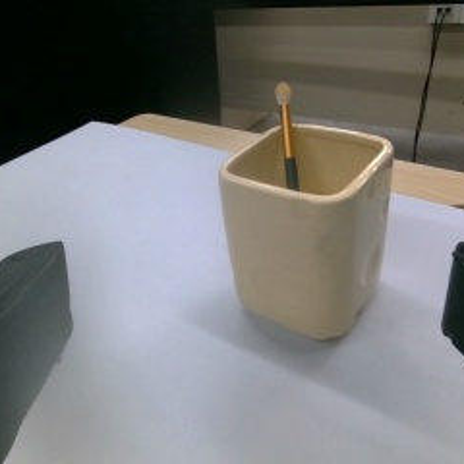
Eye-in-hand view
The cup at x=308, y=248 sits 9 inches from the camera.
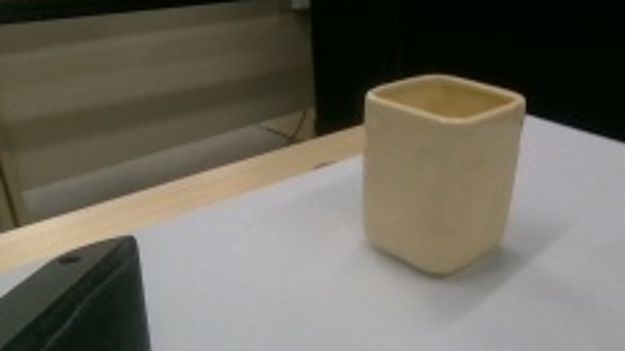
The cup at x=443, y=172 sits 13 inches from the camera.
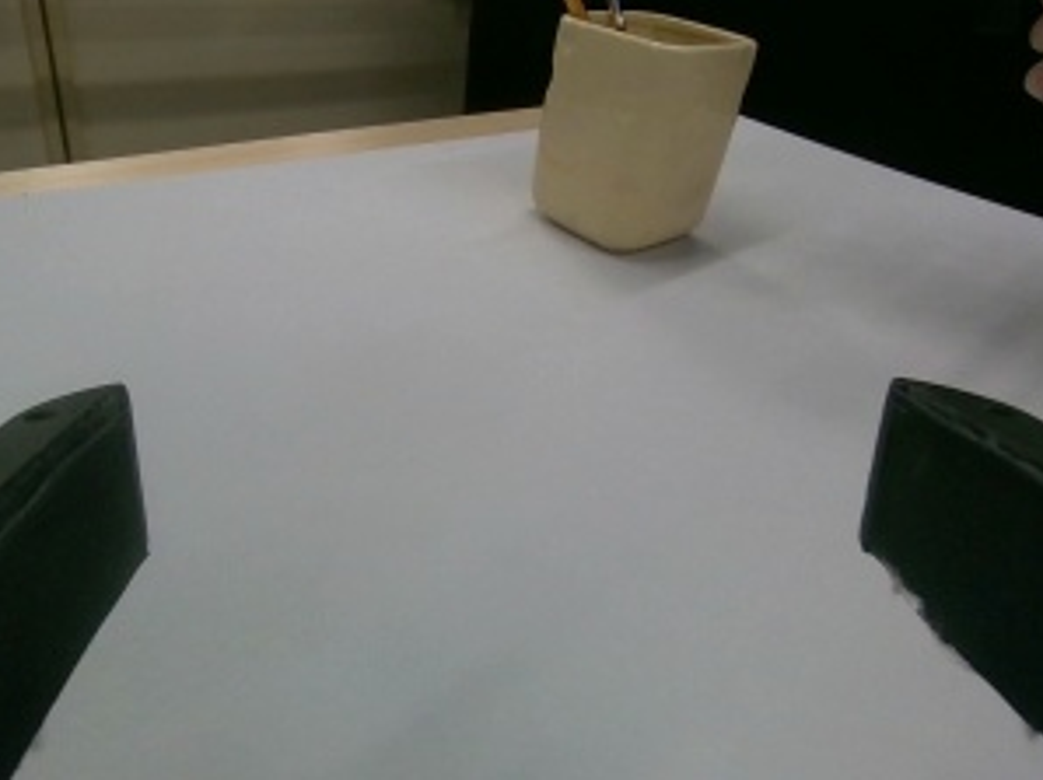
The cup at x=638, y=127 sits 15 inches from the camera.
